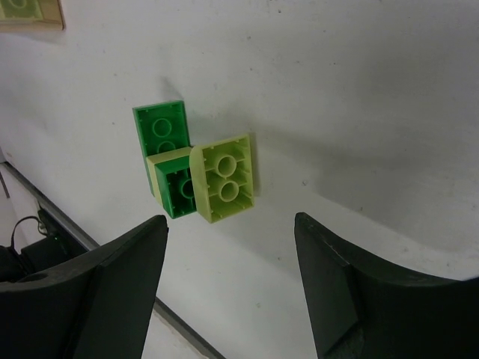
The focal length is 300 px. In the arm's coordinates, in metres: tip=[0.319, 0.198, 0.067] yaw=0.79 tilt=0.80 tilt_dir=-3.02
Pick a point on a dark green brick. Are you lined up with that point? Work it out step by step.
Dark green brick: at (161, 131)
Going straight down, the gripper lands at: (277, 191)
Error right in the image ≈ -0.081 m
Error up in the image ≈ 0.029 m
Image right, in the arm's axes = (cos(yaw), sin(yaw)) = (cos(0.79), sin(0.79)) = (0.704, 0.710)
Image up, in the arm's axes = (-sin(yaw), cos(yaw)) = (-0.710, 0.704)
Move = error right × image right + error up × image up = -0.081 × (0.704, 0.710) + 0.029 × (-0.710, 0.704) = (-0.078, -0.037) m
Target = tip + move = (0.319, 0.198) + (-0.078, -0.037) = (0.241, 0.161) m
Distance to move = √((-0.078)² + (-0.037)²) = 0.086 m
Lined up (within 0.02 m)? 0.086 ≥ 0.02, so no
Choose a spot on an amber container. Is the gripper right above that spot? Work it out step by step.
Amber container: at (49, 15)
Going straight down, the gripper lands at: (277, 191)
Error right in the image ≈ -0.229 m
Error up in the image ≈ 0.111 m
Image right, in the arm's axes = (cos(yaw), sin(yaw)) = (cos(0.79), sin(0.79)) = (0.704, 0.710)
Image up, in the arm's axes = (-sin(yaw), cos(yaw)) = (-0.710, 0.704)
Move = error right × image right + error up × image up = -0.229 × (0.704, 0.710) + 0.111 × (-0.710, 0.704) = (-0.240, -0.084) m
Target = tip + move = (0.319, 0.198) + (-0.240, -0.084) = (0.079, 0.114) m
Distance to move = √((-0.240)² + (-0.084)²) = 0.254 m
Lined up (within 0.02 m)? 0.254 ≥ 0.02, so no
